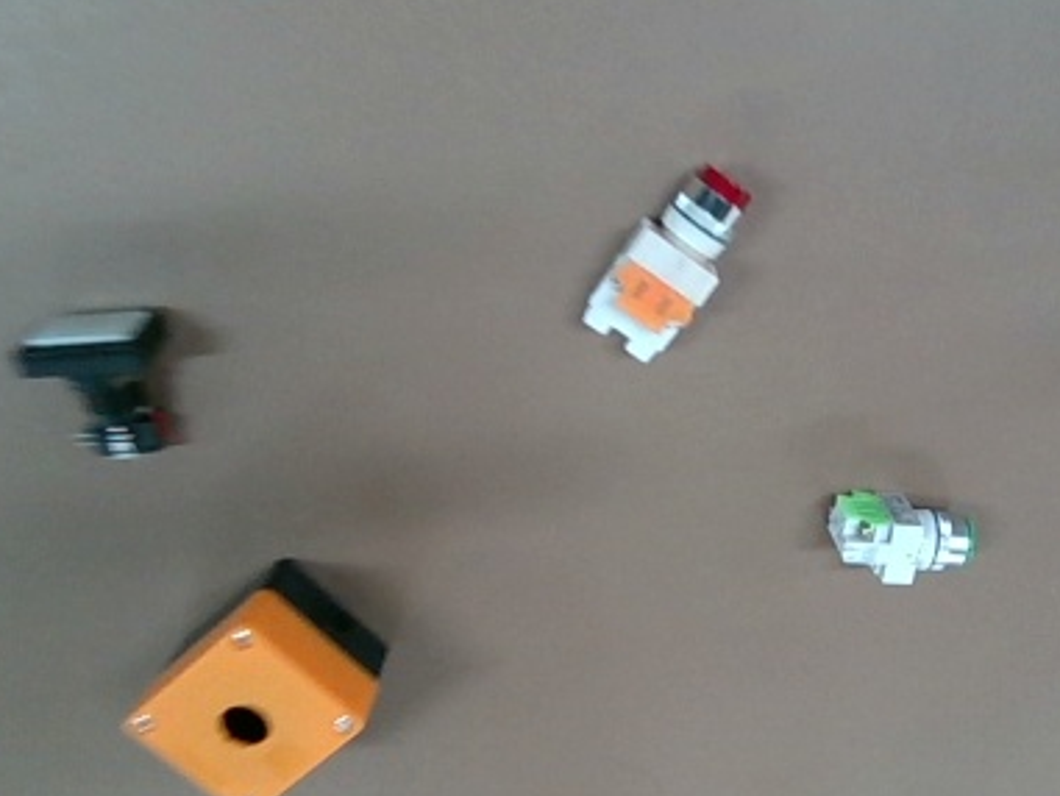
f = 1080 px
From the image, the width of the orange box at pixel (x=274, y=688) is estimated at 9.6 cm.
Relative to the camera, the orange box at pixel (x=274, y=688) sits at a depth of 45.8 cm.
